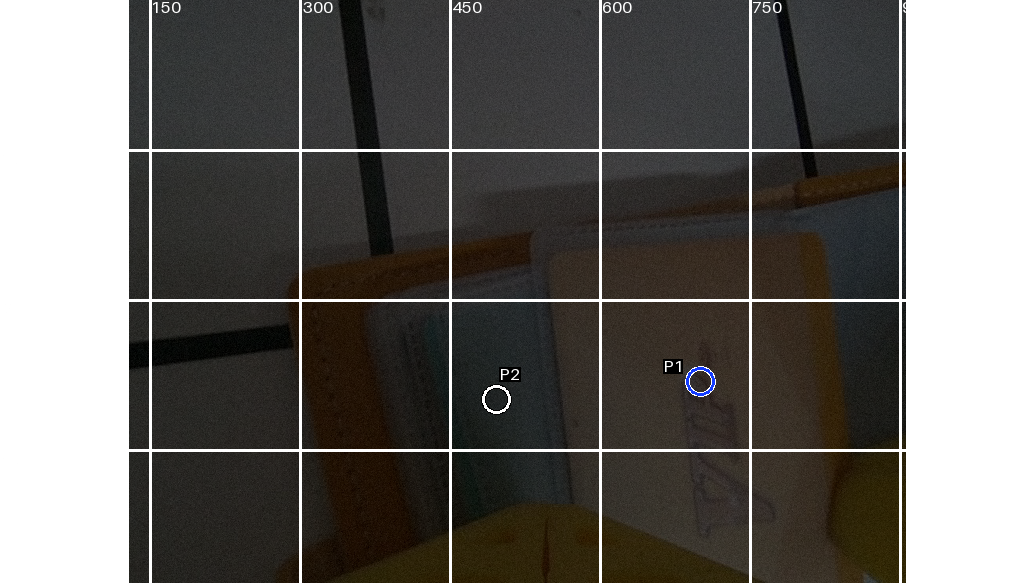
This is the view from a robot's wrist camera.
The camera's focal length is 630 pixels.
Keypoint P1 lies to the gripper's right.
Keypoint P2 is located two centimetres from the end effector's fingertips.
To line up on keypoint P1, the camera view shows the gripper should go up.
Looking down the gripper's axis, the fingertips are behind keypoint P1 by two centimetres.
